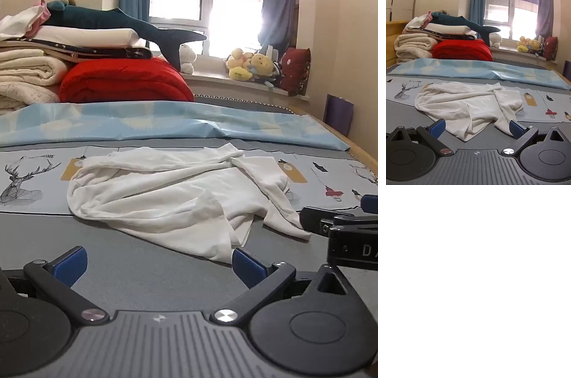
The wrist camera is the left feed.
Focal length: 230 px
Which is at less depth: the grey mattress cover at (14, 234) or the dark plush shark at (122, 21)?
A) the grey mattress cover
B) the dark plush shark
A
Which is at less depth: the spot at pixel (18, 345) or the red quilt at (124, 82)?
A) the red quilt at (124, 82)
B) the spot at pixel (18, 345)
B
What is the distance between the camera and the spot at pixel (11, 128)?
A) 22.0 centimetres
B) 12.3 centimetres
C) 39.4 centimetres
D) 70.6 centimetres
D
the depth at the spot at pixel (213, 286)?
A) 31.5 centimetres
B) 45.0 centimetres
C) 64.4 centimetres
A
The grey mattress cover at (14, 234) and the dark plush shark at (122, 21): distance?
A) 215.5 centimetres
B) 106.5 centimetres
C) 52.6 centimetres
B
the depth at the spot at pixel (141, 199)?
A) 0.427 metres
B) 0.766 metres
A
